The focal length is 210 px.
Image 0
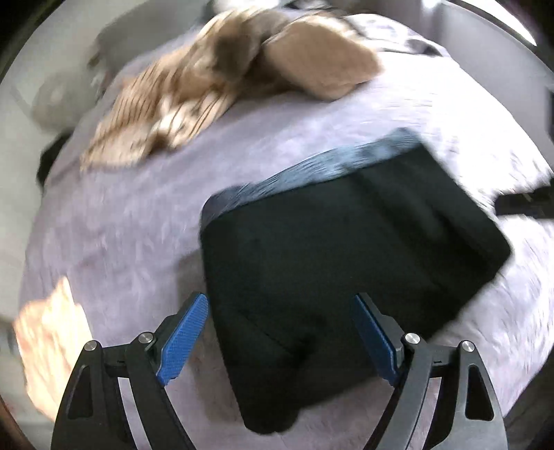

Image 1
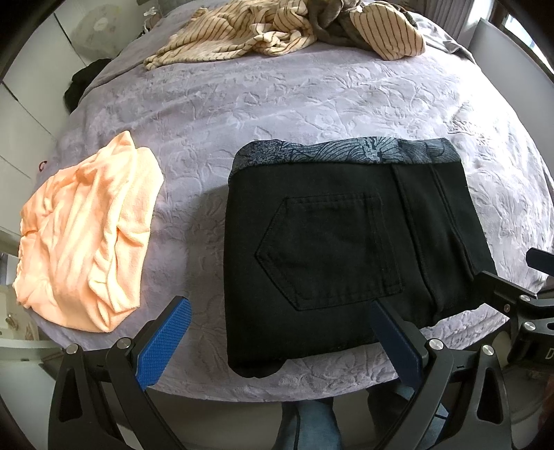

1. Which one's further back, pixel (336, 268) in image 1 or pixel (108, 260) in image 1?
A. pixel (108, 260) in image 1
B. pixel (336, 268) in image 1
A
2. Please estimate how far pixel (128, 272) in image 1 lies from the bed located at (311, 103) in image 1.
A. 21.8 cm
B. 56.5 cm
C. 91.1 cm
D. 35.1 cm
D
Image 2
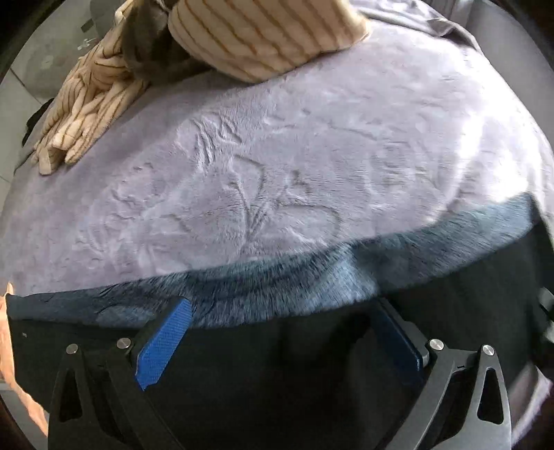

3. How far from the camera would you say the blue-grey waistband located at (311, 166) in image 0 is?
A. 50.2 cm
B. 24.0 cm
B
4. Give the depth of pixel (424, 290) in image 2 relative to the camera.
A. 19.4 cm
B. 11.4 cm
B
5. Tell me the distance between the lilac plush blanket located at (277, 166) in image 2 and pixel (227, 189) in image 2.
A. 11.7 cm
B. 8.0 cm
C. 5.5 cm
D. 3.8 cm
D
